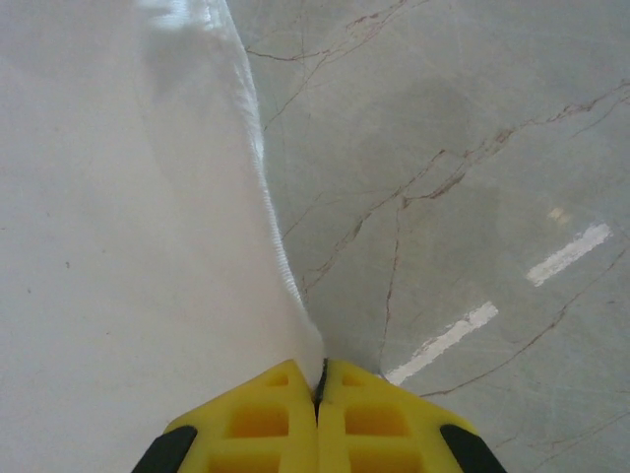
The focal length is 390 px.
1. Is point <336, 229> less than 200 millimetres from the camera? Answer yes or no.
yes
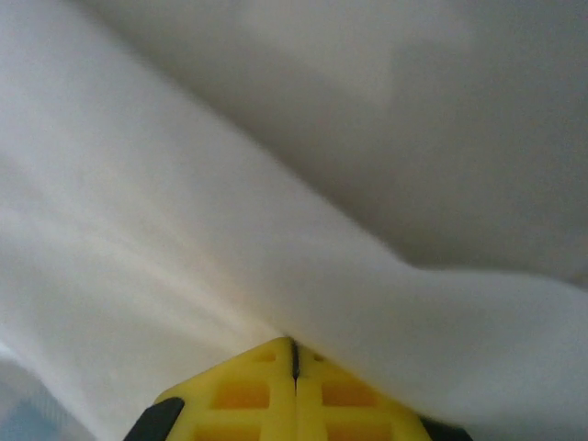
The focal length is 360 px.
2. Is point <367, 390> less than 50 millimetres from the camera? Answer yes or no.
no
